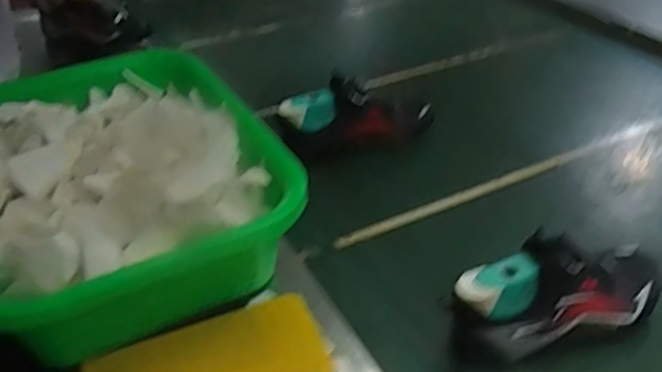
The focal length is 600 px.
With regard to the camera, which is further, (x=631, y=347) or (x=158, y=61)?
(x=158, y=61)

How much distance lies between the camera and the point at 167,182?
52.7 cm

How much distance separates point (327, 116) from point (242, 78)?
536 mm

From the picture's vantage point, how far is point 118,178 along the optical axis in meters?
0.568

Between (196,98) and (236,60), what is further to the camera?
(236,60)

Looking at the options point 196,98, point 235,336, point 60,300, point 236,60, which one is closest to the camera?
point 60,300

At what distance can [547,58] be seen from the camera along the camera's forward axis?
1.020 meters

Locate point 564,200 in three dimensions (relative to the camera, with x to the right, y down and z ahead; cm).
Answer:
(28.4, 1.8, 72.8)

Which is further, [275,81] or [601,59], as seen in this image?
[275,81]

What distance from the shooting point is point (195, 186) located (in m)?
0.536

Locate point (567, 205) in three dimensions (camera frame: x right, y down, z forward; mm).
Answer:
(285, 23, 724)

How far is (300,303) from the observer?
21.49 inches

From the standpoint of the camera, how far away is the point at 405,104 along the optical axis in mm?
834

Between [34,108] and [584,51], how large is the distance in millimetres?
885

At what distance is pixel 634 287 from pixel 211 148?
1.392ft

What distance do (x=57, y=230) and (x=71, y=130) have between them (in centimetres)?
18.9

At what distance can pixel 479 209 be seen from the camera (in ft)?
2.373

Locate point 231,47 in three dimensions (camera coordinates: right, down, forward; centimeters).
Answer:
(-19.9, -27.9, 118.9)

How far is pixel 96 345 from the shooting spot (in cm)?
49.5

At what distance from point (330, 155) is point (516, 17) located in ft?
2.071

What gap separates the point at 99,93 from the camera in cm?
75.4

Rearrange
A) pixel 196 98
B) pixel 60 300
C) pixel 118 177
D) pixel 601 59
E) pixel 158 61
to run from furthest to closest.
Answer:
pixel 601 59
pixel 158 61
pixel 196 98
pixel 118 177
pixel 60 300

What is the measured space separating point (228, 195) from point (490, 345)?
0.272 m
